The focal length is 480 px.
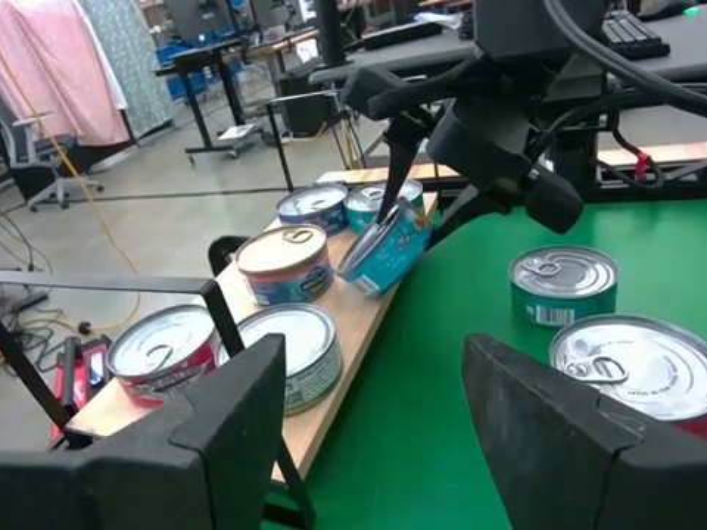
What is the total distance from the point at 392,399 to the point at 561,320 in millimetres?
151

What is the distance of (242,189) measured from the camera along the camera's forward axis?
3.524 m

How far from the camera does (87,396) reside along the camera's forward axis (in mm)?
1170

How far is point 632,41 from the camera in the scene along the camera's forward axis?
0.844m

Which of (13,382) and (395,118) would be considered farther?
(13,382)

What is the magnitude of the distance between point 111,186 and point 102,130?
92.1 centimetres

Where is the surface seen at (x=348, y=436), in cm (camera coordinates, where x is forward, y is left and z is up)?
(34.4, 0.4, -12.4)

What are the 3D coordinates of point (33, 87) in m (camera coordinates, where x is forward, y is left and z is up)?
(4.383, 3.053, 1.691)

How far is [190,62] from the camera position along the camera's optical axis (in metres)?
4.005

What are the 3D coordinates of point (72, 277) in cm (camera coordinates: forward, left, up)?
(23.7, 14.4, -0.6)

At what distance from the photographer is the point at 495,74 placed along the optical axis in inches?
11.80

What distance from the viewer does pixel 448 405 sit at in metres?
0.351

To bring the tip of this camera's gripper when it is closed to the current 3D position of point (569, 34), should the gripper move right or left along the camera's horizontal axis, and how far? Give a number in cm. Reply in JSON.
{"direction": "right", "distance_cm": 9.6}

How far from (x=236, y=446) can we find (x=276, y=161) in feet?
13.355

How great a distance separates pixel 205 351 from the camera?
34.3 centimetres

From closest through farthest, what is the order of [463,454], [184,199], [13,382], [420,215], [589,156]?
[463,454]
[420,215]
[589,156]
[13,382]
[184,199]

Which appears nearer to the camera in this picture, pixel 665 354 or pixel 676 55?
pixel 665 354

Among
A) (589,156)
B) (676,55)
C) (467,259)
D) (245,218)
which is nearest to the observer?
(467,259)

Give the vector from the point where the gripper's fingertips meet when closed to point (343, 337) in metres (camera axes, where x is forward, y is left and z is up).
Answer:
(0.261, 0.013, -0.037)

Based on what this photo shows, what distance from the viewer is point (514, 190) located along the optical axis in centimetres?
33.7

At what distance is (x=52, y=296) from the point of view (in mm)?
2643

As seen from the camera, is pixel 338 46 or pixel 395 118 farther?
pixel 338 46

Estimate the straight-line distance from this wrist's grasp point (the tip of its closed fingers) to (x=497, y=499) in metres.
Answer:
0.224

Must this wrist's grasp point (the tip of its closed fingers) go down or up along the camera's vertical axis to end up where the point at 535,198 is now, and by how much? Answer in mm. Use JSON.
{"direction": "up", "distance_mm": 65}

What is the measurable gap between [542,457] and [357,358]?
0.283m

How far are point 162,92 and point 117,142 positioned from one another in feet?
2.770

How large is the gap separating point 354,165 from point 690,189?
2.411 feet
